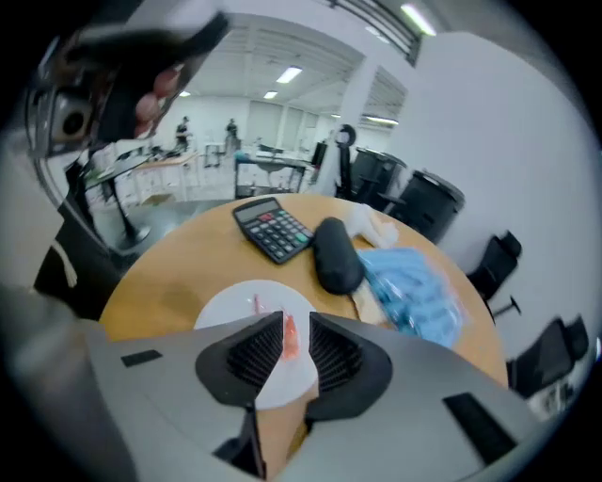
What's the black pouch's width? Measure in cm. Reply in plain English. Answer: I'd say 6.2 cm.
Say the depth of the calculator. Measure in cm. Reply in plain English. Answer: About 26.8 cm from the camera.
